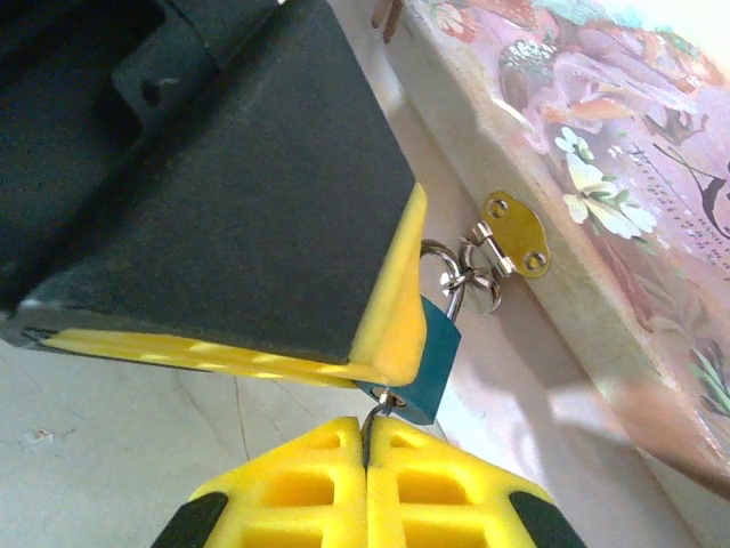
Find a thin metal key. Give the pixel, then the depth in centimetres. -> x=386, y=407, 10.0 centimeters
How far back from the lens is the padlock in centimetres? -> Depth: 10.4 centimeters.
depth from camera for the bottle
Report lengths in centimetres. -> I can't spot any bottle.
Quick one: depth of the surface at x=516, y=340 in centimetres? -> It's about 11.7 centimeters away.
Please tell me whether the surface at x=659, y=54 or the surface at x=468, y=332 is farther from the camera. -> The surface at x=659, y=54 is further.
